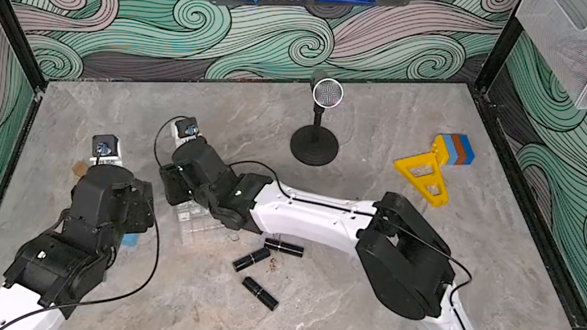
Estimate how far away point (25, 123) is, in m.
1.21
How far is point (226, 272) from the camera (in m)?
0.91
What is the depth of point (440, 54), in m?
1.23
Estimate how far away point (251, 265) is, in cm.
90.8
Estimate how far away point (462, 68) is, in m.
1.25
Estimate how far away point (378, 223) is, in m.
0.57
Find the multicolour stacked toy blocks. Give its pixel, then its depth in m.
(459, 150), 1.061 m
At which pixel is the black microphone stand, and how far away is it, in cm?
(314, 144), 109.2 cm
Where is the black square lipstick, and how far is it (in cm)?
(272, 303), 85.3 cm
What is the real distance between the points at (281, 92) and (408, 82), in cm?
34.6
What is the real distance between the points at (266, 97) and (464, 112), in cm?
50.4
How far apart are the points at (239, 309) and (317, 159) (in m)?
0.38
